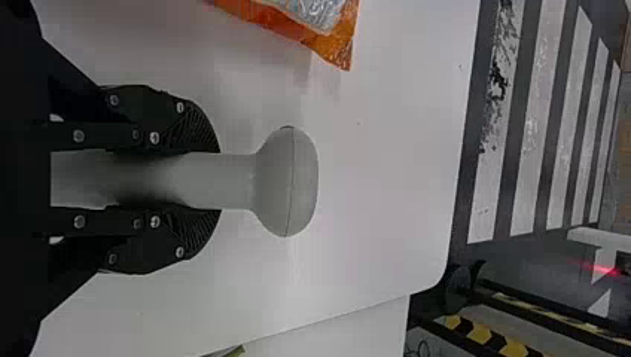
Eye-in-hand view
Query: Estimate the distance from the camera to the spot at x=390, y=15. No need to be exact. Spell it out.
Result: Thirty-six centimetres
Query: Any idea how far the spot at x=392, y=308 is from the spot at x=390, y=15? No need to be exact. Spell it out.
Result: Forty centimetres
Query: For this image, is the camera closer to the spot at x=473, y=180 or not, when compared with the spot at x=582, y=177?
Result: Yes
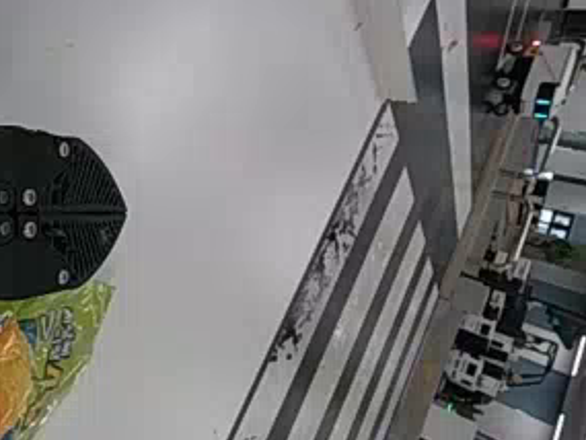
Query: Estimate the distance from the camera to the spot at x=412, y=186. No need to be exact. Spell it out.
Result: Three hundred sixty-two centimetres
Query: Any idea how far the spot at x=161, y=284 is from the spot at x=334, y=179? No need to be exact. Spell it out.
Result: Twenty-eight centimetres
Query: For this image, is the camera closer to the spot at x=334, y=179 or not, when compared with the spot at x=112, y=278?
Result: No
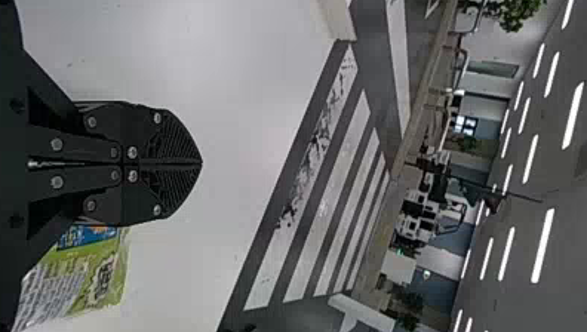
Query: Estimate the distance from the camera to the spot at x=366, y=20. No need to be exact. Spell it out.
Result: Two hundred eighty-nine centimetres
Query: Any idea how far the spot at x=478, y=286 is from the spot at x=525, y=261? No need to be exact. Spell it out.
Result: Four hundred three centimetres
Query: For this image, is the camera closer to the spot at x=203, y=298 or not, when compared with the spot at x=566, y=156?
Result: Yes
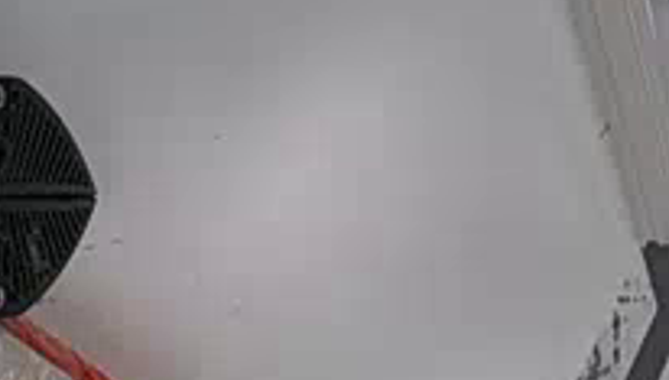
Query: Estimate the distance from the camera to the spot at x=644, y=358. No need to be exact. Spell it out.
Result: Two hundred eighty-four centimetres
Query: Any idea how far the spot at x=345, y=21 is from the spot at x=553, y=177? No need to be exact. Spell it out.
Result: Twenty-two centimetres
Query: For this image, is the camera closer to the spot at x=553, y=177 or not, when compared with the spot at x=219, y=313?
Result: No
